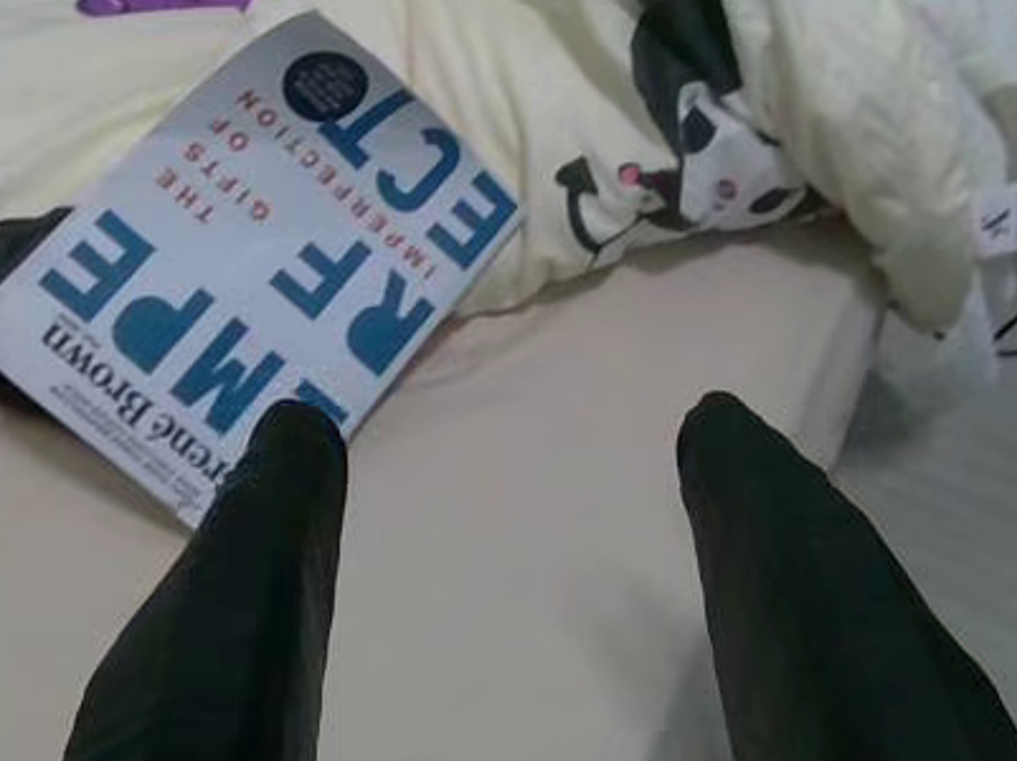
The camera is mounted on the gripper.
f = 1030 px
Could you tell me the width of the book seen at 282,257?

My estimate is 185 millimeters.

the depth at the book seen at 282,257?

It's about 416 millimeters away.

